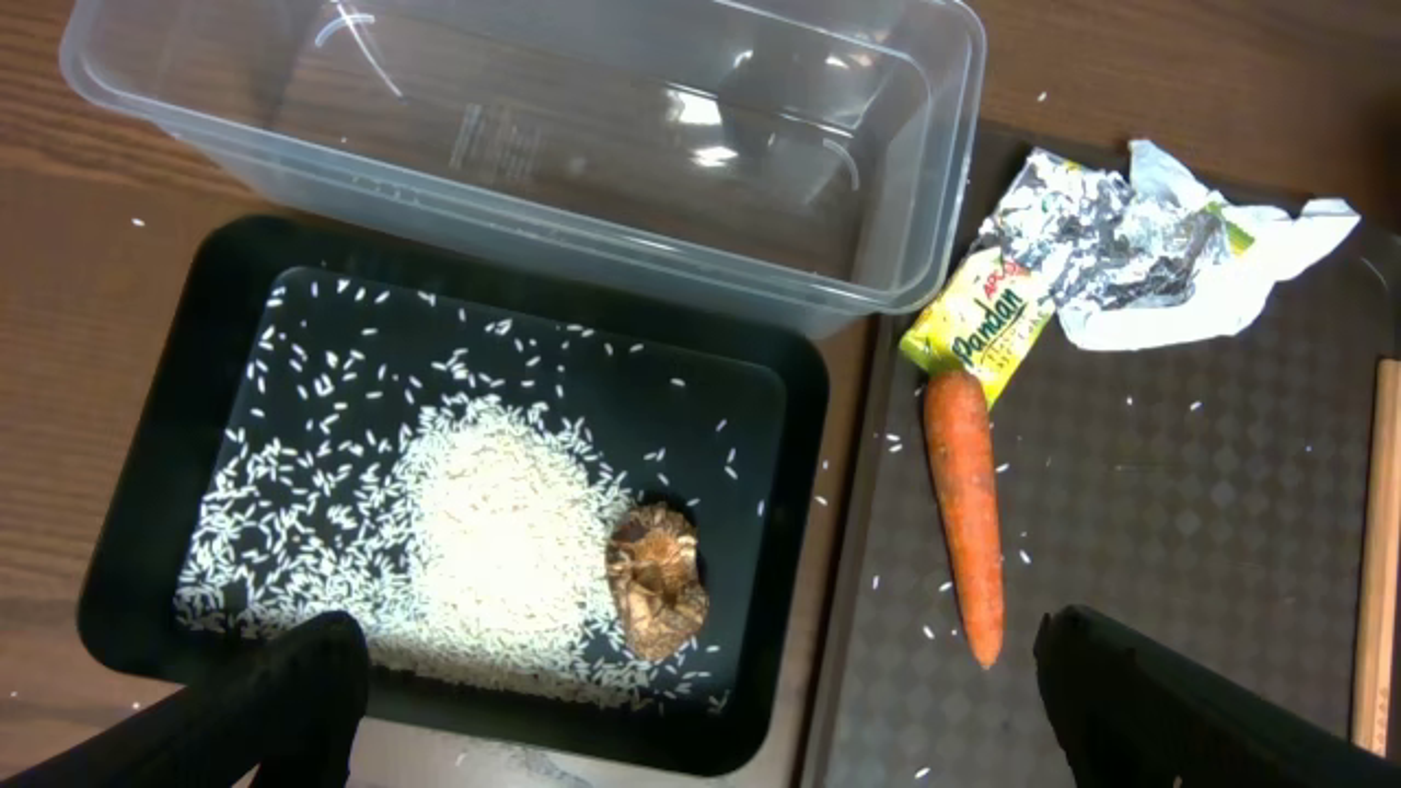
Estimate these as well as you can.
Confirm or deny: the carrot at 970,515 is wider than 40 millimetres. No
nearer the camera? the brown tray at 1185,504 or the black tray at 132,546 The black tray
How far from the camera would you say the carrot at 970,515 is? About 320 millimetres
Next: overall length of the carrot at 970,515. About 134 millimetres
